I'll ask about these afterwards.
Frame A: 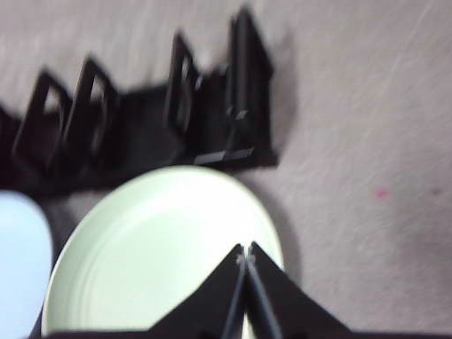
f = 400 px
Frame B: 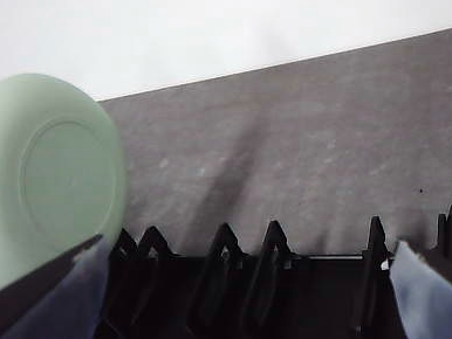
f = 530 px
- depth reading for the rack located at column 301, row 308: 48.3 cm
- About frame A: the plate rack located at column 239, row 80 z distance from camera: 30.3 cm
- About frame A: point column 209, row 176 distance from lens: 33.7 cm
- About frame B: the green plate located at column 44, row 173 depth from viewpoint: 43.4 cm
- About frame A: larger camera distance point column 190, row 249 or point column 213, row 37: point column 213, row 37
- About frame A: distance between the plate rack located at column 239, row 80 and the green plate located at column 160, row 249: 15.9 cm
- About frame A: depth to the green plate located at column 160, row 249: 35.0 cm
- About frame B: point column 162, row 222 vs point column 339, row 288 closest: point column 339, row 288
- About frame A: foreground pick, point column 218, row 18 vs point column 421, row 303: point column 421, row 303
